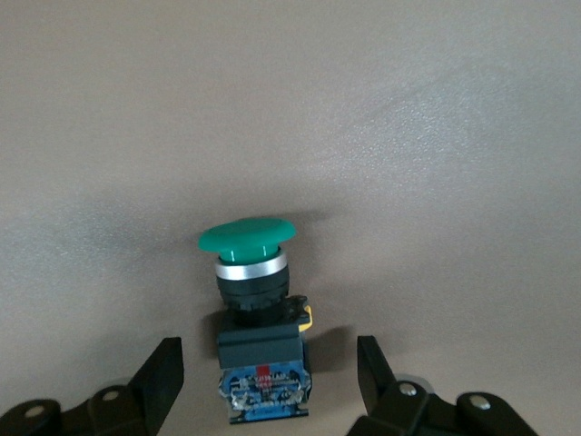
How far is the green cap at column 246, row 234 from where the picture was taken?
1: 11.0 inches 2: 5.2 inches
2
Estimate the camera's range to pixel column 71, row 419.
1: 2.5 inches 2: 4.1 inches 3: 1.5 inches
2
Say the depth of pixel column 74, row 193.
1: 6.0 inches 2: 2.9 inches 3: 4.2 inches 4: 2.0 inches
1
